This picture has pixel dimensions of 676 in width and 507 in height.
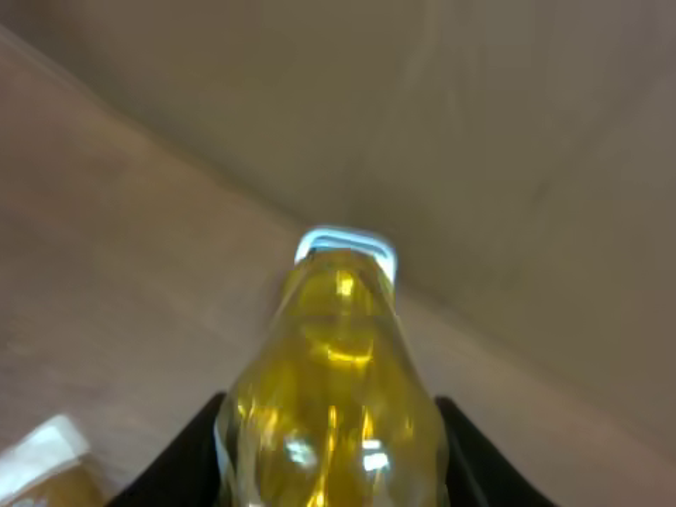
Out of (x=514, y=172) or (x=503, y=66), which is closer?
(x=503, y=66)

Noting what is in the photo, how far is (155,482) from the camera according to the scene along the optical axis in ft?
0.20

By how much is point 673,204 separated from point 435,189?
17.9cm

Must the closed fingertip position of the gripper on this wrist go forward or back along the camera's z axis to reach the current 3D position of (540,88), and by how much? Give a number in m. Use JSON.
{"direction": "forward", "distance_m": 0.211}

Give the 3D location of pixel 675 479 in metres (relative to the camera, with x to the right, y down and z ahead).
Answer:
(0.324, 0.217, 0.428)

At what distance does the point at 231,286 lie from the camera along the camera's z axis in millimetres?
450

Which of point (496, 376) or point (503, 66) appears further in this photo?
point (496, 376)

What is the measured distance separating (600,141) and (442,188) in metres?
0.13

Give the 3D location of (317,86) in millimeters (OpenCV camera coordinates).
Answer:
(-18, -148, 403)

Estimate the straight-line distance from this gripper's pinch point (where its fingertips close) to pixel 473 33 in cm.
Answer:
29.2

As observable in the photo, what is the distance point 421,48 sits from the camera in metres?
0.33

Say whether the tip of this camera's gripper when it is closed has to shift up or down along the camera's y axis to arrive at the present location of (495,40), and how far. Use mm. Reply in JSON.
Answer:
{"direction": "up", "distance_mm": 177}

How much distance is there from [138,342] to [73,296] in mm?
76

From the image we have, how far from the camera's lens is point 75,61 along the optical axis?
573mm

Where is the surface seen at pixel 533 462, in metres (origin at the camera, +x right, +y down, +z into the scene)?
(0.178, 0.191, 0.410)

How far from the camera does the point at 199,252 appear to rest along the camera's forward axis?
0.46 meters

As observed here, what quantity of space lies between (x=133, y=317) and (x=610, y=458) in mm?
465

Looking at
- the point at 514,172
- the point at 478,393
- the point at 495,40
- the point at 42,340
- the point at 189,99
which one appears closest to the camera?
the point at 495,40

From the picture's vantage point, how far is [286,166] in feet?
1.63

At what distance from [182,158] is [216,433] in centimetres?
50.0

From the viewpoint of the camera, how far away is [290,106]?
0.44 m

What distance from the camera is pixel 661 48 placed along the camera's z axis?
256 millimetres

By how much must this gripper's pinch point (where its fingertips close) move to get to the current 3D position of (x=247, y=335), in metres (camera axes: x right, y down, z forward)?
(-0.085, 0.042, 0.330)

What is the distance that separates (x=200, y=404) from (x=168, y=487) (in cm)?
34.8

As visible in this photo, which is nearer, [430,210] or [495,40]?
[495,40]

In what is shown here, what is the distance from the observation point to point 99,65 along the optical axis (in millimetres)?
557

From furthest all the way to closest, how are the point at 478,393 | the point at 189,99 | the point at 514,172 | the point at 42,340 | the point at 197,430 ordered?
the point at 189,99 > the point at 478,393 > the point at 42,340 > the point at 514,172 > the point at 197,430
